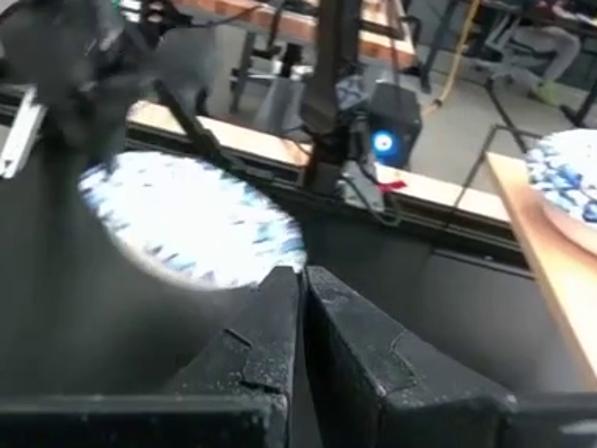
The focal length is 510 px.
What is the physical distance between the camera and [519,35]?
14.007ft

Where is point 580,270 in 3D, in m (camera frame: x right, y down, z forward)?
(0.222, 0.036, 0.420)

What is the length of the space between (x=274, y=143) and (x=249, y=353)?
2.447 feet

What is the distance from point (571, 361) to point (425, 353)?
571mm

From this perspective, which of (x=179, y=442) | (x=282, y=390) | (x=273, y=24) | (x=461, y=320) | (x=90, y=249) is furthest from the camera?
(x=273, y=24)

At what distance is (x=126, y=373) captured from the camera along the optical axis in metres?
0.399

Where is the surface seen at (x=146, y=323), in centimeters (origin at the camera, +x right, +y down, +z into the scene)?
(-13.5, 8.8, 44.7)

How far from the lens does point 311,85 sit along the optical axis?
0.597 m

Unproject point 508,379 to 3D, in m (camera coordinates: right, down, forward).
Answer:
(0.201, 0.150, 0.511)

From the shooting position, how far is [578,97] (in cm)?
442.0

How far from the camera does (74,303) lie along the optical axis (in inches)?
17.46

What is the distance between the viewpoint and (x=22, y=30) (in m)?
0.295

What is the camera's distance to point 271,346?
0.233 feet

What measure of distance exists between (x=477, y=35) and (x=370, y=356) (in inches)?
188.76

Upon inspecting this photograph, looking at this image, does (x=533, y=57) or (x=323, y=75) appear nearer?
(x=323, y=75)

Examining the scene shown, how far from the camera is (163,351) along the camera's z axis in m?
0.426

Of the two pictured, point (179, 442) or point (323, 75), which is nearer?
point (179, 442)

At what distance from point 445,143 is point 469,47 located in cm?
151.7

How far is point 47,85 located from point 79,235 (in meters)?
0.228

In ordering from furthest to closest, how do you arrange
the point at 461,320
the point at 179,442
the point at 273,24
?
the point at 273,24 > the point at 461,320 > the point at 179,442

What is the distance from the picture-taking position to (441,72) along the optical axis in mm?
4477

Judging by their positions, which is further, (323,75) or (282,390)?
(323,75)

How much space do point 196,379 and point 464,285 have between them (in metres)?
0.600
